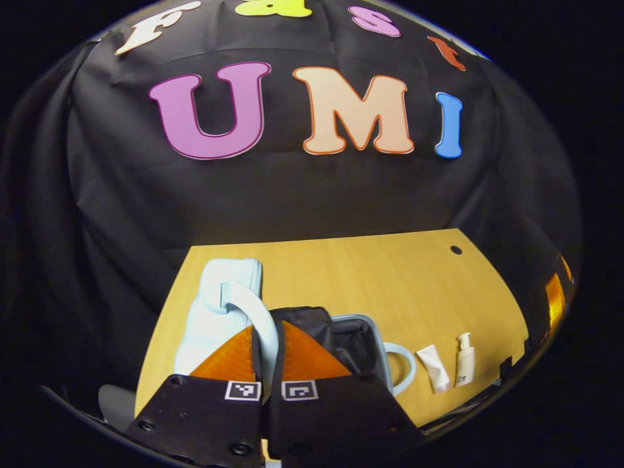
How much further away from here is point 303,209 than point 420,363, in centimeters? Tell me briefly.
Depth difference is 34.7 cm.
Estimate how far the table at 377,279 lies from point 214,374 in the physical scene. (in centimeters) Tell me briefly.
The distance is about 57.7 cm.
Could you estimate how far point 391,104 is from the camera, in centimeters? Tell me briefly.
Around 47.0 cm.
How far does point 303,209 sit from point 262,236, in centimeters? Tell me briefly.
19.2 cm
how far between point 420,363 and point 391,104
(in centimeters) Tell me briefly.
Estimated: 75.8 cm.
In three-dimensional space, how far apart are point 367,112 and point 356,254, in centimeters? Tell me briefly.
Approximately 50.2 cm.
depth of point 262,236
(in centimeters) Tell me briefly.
Estimated at 73.9 cm.
